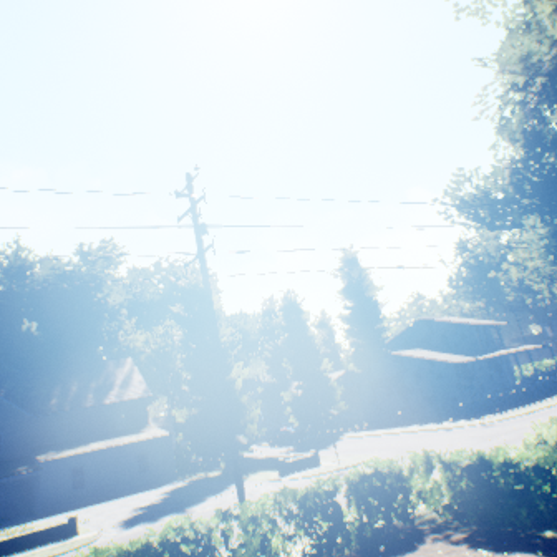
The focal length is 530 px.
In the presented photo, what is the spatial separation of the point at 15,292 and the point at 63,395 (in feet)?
65.2

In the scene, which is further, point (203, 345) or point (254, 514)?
point (203, 345)

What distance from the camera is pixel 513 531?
14.6 metres

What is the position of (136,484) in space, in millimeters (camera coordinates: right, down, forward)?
(-11177, 15587, 43122)

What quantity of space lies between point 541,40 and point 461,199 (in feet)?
28.0

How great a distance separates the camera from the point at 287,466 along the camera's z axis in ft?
110

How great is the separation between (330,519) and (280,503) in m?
1.39

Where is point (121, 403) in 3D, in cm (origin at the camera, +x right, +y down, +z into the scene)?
(-1430, 1090, 4899)

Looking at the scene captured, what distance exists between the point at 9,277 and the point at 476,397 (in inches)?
2113

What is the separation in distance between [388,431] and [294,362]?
15.4 meters

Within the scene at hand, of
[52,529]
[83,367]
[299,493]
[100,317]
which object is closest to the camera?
[299,493]

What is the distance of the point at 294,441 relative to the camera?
191ft

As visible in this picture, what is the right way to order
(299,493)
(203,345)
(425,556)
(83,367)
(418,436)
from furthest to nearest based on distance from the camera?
1. (83,367)
2. (203,345)
3. (418,436)
4. (299,493)
5. (425,556)

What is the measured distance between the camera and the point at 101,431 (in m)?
47.5

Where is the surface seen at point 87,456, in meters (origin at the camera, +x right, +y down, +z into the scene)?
(-14.71, 13.18, 41.73)

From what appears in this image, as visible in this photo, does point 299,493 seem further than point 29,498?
No

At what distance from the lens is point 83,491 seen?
41020 mm

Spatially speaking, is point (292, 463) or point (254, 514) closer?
point (254, 514)

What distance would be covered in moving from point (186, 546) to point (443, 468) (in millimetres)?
7353

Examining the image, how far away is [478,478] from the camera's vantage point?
1518 cm

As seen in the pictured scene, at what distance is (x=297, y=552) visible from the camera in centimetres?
1544

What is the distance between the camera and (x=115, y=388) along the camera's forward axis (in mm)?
50131

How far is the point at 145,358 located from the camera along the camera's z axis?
58839 mm
